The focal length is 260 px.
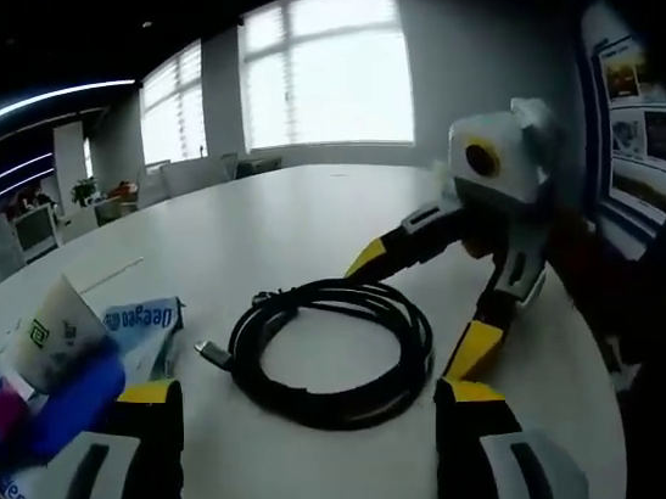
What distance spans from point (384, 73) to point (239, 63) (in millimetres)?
1625

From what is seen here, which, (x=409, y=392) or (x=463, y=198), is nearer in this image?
(x=409, y=392)

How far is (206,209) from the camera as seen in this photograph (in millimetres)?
599

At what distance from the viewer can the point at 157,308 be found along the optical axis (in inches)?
6.36

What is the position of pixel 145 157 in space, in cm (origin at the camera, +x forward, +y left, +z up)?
(346.0, 325.6, 169.6)

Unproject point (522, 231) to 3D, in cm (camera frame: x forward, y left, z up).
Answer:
(14.0, -12.9, 1.4)

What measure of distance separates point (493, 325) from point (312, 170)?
1.264 metres

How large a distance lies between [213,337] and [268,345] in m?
0.046

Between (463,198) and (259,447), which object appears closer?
(259,447)

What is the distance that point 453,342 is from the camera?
0.525ft

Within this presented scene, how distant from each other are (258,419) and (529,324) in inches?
8.38

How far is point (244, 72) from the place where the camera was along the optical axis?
2.228 m

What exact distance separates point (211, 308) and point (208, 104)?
3306 mm

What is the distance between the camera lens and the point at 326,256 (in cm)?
30.1

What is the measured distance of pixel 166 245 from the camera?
37.7 cm

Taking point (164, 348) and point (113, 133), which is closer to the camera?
point (164, 348)

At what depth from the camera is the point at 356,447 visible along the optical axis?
3.80 inches

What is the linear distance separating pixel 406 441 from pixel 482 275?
0.203 metres

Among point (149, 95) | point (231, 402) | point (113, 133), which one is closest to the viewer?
point (231, 402)

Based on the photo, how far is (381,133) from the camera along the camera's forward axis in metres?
1.958

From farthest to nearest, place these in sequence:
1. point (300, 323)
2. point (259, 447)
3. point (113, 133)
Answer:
point (113, 133), point (300, 323), point (259, 447)

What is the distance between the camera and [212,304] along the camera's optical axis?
21.3cm

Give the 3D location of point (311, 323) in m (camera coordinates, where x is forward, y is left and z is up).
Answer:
(0.188, 0.016, -0.055)
